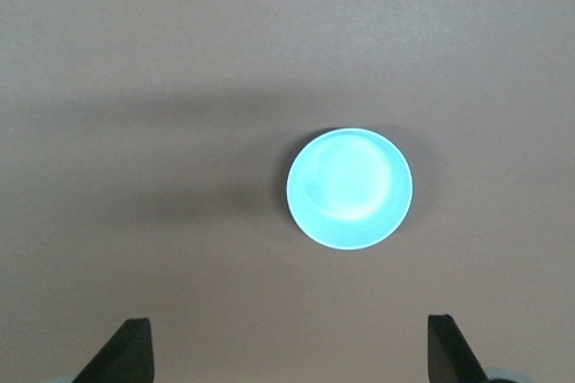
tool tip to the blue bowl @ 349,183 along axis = 325 millimeters
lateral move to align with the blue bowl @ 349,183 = Right by 43 millimeters
